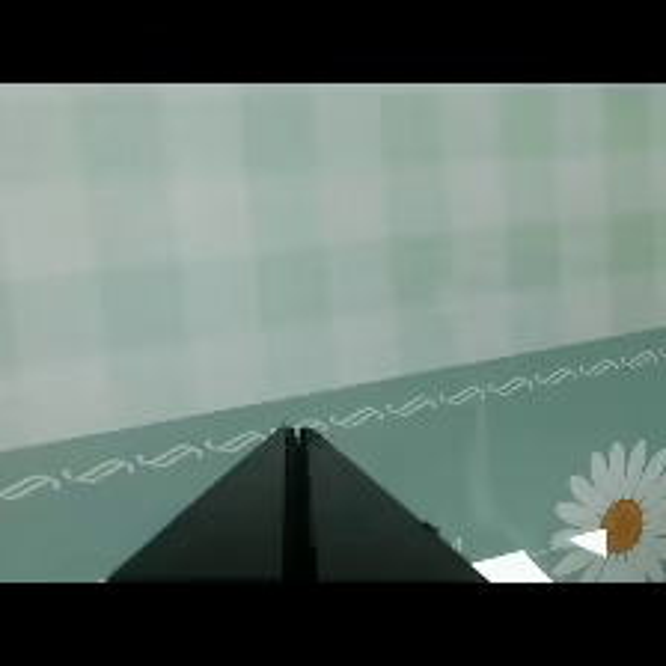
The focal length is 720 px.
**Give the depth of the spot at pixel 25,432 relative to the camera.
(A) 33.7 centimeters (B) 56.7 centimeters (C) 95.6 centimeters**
(A) 33.7 centimeters

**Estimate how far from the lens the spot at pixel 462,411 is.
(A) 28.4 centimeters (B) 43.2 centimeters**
(B) 43.2 centimeters

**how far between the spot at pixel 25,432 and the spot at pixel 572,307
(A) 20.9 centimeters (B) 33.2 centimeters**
(B) 33.2 centimeters

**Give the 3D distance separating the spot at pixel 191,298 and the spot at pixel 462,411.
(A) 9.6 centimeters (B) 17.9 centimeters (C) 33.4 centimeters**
(B) 17.9 centimeters

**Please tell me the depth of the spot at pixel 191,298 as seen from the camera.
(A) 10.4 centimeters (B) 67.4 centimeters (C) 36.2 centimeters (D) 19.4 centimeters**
(C) 36.2 centimeters

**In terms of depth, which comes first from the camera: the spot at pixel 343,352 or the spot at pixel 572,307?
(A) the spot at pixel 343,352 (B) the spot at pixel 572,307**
(A) the spot at pixel 343,352

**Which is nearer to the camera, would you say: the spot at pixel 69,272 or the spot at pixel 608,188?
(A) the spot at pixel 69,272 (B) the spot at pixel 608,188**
(A) the spot at pixel 69,272

